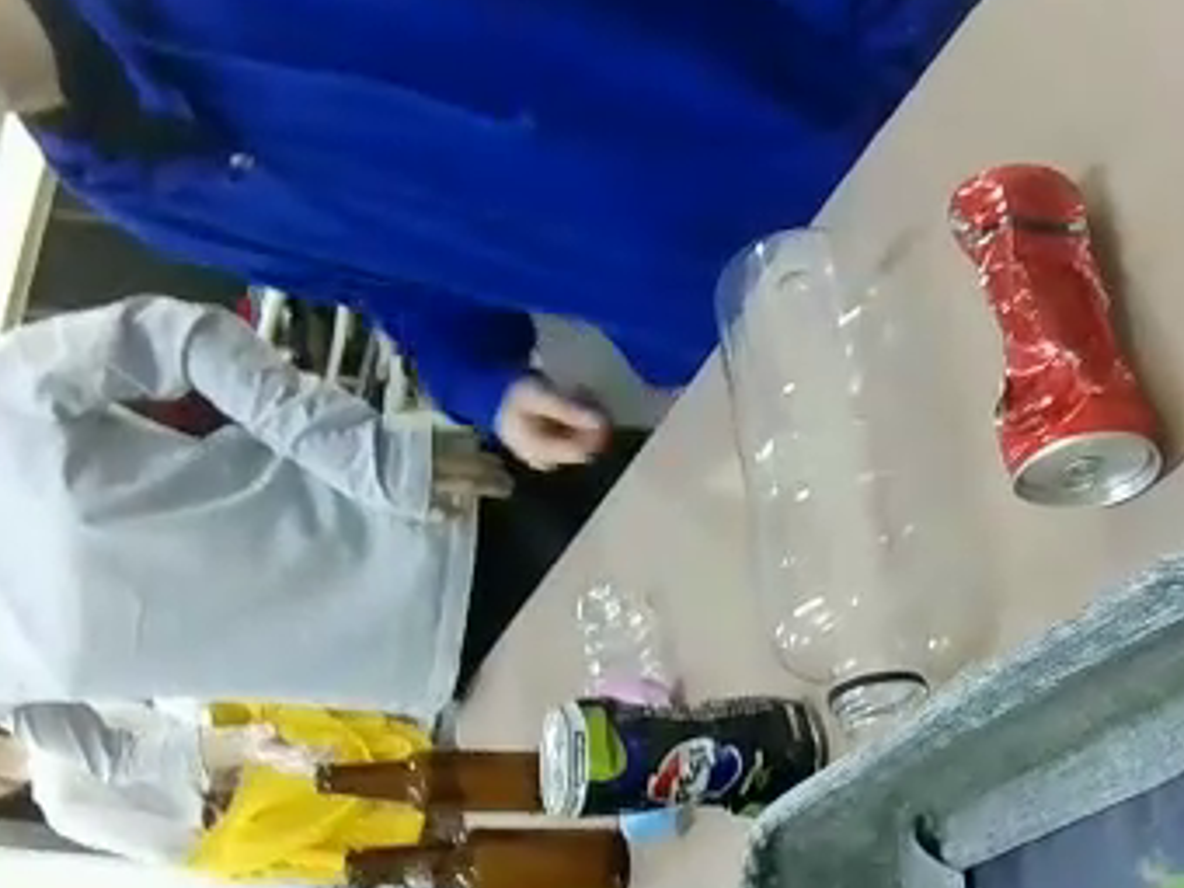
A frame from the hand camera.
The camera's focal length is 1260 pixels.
Find which of the red can located at (x=1081, y=433) and the black can located at (x=618, y=757) lies farther from the camera. Format: JSON
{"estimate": "black can"}
i wonder if the black can located at (x=618, y=757) is wider than 0.02 m
Format: JSON
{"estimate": true}
Measure the black can located at (x=618, y=757) for me, longest side. Report lengths in m. Format: JSON
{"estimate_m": 0.139}
